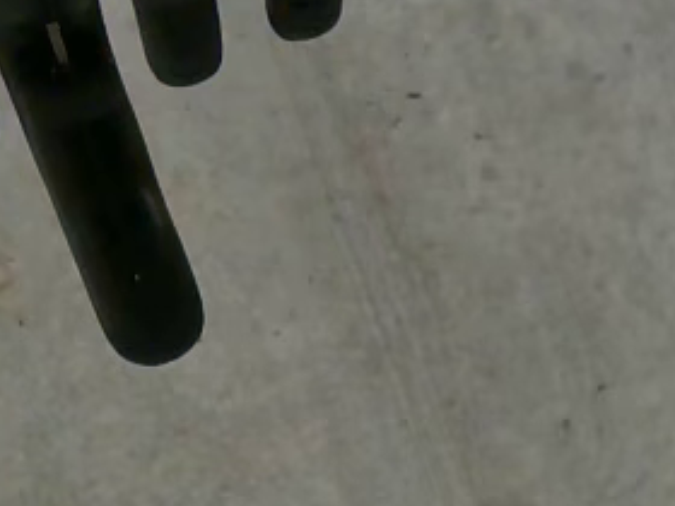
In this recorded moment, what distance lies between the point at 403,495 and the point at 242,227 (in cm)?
22.9

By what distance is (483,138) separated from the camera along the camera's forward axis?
0.722m

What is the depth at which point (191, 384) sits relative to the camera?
666 mm

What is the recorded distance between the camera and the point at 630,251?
0.736m

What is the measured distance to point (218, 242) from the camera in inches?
26.72

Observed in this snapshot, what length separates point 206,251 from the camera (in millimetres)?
677

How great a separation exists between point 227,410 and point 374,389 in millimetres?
109

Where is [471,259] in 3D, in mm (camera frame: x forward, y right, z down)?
(712, 99, 6)

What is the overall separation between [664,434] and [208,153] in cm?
40.8

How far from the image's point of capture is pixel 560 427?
0.714m

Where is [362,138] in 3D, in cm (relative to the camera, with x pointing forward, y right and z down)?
(70.5, 1.8, -8.1)

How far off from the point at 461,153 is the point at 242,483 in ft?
0.955

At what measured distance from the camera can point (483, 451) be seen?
70.1 cm

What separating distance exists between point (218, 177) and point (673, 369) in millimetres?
379

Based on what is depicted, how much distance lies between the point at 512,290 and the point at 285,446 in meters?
0.206

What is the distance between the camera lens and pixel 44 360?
25.55 inches

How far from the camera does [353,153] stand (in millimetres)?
703

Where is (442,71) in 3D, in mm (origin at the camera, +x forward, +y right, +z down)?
(720, 77, -131)
